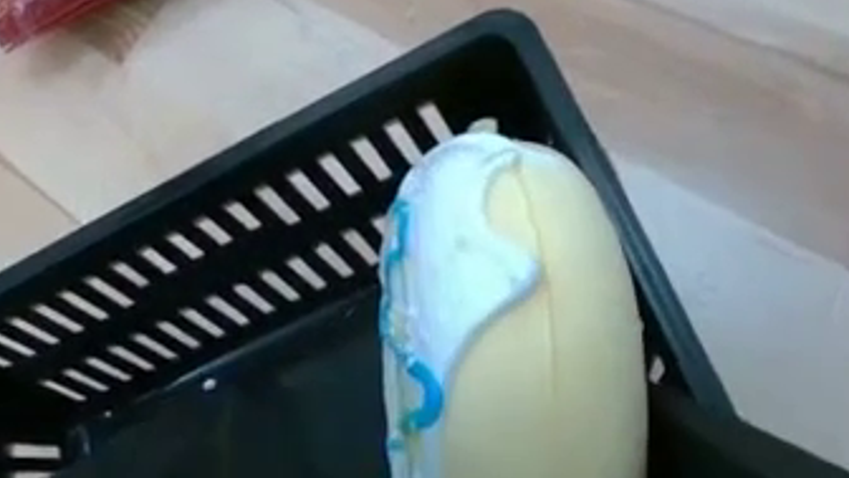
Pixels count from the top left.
Lining up the fingers on the pale yellow donut located at [511, 398] means moving them 0.5 centimeters right and 1.4 centimeters up.
From the lens, the pale yellow donut located at [511, 398] is about 8.5 centimeters away.
